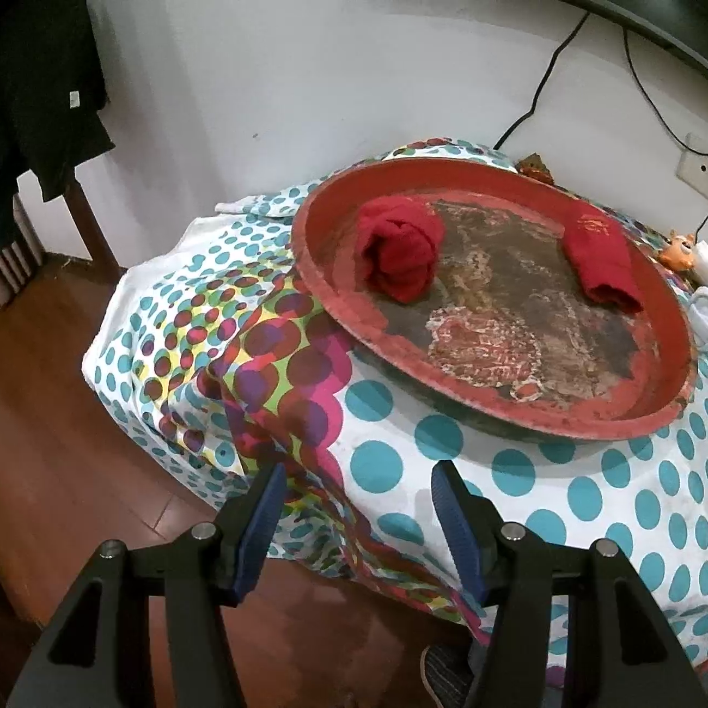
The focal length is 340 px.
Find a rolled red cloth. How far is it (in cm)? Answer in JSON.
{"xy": [398, 252], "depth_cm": 18.1}
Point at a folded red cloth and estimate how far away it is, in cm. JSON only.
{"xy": [600, 261], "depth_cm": 20.2}
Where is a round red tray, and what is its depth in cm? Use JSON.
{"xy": [308, 261], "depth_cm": 17.2}
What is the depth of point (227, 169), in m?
0.593
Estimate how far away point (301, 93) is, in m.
0.415
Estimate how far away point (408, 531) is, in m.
0.136
